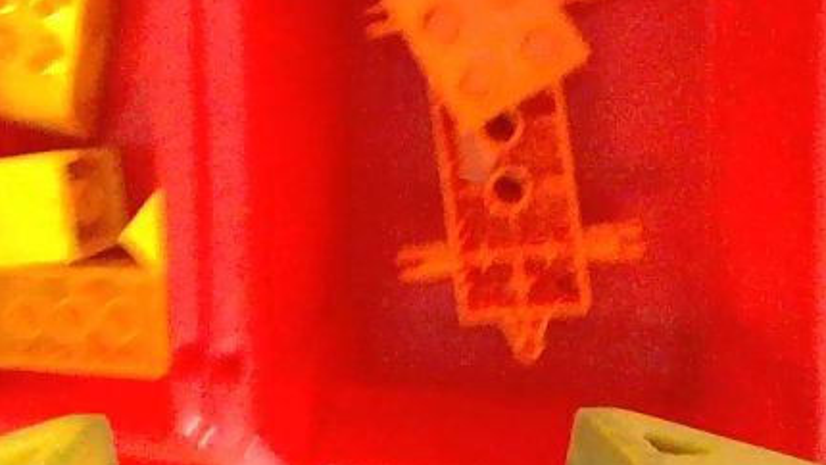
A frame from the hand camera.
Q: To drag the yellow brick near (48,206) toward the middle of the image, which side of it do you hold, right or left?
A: right
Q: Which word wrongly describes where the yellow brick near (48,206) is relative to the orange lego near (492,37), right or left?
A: right
